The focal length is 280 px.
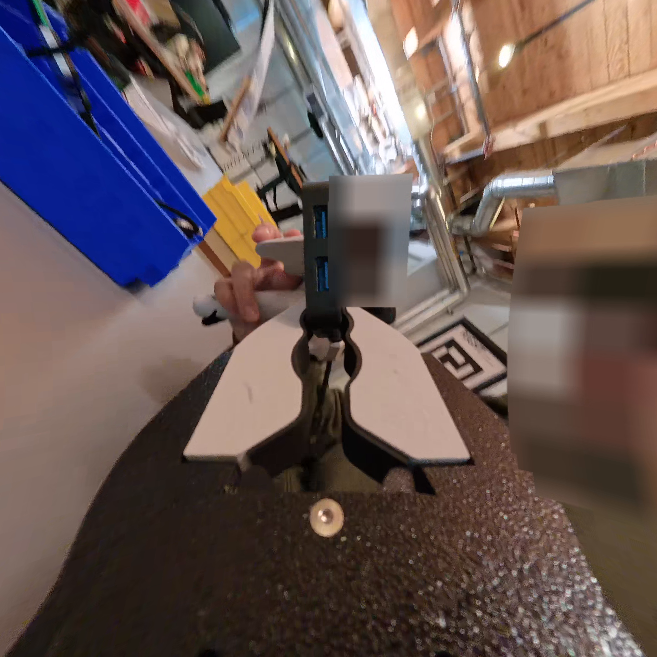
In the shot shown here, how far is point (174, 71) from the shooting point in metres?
2.83

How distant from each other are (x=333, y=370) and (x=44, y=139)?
4.25 m

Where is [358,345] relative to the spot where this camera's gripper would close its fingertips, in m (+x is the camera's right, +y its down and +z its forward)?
(0.011, 0.017, -0.046)

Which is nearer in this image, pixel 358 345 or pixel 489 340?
pixel 358 345

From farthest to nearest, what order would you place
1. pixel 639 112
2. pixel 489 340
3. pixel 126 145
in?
1. pixel 639 112
2. pixel 489 340
3. pixel 126 145

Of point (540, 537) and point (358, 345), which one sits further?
point (358, 345)

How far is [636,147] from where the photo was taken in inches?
64.45

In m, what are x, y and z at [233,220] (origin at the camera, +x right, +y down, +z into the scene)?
(-0.265, -0.299, 0.765)

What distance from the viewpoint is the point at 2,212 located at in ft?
0.80

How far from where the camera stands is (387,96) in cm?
319.0

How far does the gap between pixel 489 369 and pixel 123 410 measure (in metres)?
0.76

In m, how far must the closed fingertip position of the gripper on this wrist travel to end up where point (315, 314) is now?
0.03

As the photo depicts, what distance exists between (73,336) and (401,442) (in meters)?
0.29

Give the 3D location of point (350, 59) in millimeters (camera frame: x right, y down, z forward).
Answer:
(372, -4604, 4722)

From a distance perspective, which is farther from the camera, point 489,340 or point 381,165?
point 381,165

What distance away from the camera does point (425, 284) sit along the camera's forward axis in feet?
14.28

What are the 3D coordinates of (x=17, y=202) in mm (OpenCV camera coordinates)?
(-297, -121, 263)

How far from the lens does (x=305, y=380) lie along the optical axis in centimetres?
38.8

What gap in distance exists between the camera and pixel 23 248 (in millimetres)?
241

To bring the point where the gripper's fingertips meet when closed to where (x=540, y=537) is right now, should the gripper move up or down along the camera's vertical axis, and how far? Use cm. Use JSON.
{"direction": "down", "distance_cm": 4.9}

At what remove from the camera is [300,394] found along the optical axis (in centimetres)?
7.8

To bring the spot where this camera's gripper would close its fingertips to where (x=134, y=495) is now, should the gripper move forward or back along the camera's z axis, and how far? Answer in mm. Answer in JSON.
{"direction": "back", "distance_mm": 88}

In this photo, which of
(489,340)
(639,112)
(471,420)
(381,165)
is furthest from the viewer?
(381,165)

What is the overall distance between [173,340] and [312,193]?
12.84 inches

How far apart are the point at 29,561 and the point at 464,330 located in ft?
2.90

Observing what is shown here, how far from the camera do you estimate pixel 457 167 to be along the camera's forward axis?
3698 mm

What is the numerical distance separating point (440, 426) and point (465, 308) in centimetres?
435.5
